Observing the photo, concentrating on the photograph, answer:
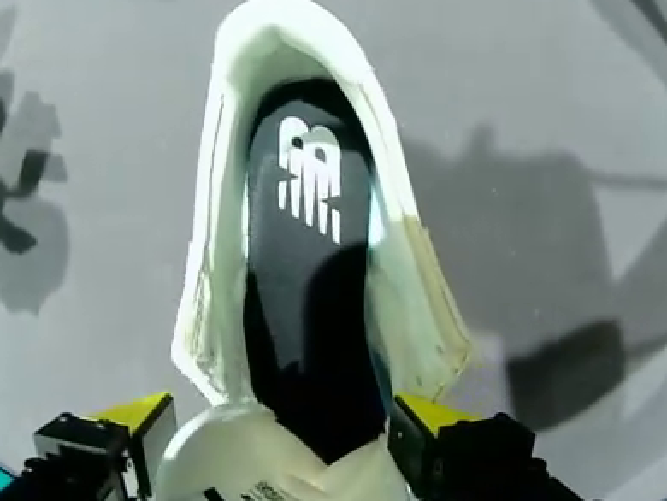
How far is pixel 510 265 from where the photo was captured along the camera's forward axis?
208mm

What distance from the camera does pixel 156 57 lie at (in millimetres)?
215

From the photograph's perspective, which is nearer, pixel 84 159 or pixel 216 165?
pixel 216 165

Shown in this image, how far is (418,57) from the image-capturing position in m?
0.209

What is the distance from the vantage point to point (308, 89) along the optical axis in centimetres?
16.7

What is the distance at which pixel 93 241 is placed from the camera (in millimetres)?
217

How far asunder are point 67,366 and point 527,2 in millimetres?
467

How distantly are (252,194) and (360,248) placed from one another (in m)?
0.059

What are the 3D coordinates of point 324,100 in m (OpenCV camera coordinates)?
(-0.003, -0.074, 0.167)

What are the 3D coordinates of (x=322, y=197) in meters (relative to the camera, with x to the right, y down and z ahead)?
(-0.005, -0.025, 0.170)

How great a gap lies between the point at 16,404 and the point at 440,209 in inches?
15.81

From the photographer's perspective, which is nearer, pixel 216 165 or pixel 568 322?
pixel 216 165

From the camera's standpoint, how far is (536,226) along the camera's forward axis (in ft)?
0.681

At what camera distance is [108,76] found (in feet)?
0.711

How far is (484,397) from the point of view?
0.684ft

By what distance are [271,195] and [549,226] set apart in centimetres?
17.6

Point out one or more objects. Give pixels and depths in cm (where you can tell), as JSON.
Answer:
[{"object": "black insole", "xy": [312, 200], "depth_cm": 17.0}, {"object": "shoe", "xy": [212, 245]}]
